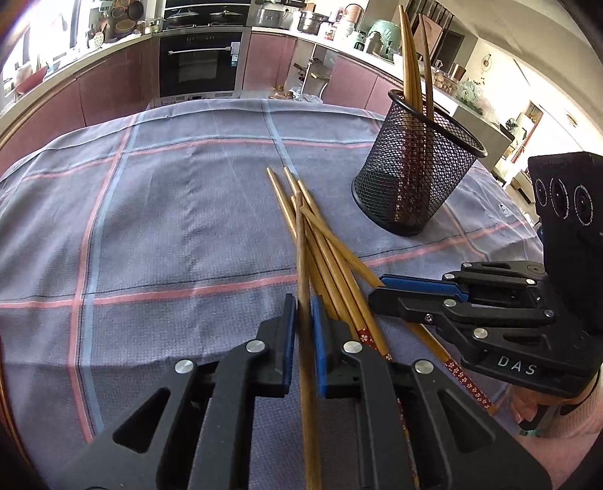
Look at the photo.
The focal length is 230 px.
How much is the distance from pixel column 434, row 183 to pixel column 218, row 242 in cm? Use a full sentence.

A straight line from pixel column 434, row 183 to pixel column 218, row 242 would be 15.4 cm long.

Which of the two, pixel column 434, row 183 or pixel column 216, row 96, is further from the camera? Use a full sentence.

Checking pixel column 434, row 183 against pixel column 216, row 96, the farther from the camera turns out to be pixel column 216, row 96.

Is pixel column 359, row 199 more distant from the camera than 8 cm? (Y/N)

Y

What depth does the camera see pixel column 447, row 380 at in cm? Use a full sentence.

In this image, the depth of pixel column 447, row 380 is roughly 5.6 cm.

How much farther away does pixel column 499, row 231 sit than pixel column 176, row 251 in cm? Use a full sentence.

Measured from the camera, pixel column 499, row 231 sits behind pixel column 176, row 251 by 11.2 cm.

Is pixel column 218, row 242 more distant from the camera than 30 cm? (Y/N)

N

